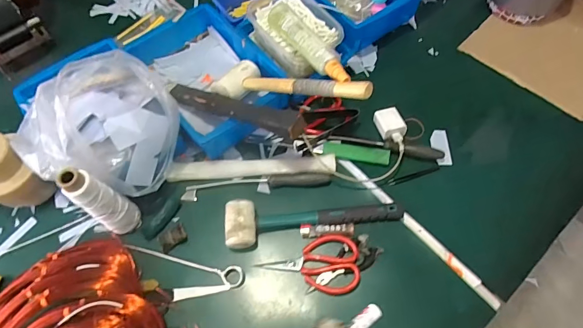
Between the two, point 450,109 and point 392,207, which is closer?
point 392,207

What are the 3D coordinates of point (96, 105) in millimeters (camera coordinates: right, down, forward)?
(-321, -96, 602)

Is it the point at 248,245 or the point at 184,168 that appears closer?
the point at 248,245

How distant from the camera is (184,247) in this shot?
62.1 centimetres

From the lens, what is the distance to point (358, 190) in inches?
24.93

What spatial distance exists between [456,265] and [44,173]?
629 mm

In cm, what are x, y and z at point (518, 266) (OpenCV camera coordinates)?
(34.5, 15.6, 55.8)

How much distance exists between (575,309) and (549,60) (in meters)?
0.858

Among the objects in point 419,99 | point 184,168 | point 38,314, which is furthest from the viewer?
point 419,99

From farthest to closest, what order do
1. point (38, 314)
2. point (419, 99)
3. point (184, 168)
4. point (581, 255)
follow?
point (581, 255) > point (419, 99) > point (184, 168) > point (38, 314)

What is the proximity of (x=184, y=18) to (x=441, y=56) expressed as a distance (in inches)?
20.61

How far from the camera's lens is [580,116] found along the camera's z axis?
0.679 metres

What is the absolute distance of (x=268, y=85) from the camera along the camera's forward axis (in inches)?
24.32

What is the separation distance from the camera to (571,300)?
118.8 centimetres

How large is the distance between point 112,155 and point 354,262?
41.6 centimetres

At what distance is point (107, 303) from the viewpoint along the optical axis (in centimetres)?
54.3

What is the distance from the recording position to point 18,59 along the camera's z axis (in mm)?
781

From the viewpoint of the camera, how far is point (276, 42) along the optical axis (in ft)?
2.105

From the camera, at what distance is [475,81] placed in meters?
0.714

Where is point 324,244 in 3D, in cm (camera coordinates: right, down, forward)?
(5.4, 13.0, 59.4)

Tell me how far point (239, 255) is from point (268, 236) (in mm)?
56

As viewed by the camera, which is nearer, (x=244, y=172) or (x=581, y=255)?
(x=244, y=172)

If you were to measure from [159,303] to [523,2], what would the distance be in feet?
2.865
